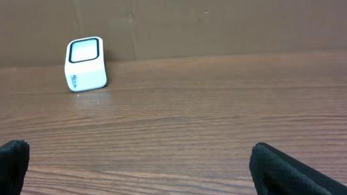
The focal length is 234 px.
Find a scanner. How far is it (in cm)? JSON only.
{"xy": [85, 63], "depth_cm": 51.5}
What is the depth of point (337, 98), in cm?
39.0
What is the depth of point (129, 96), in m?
0.491
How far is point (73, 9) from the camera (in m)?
0.636
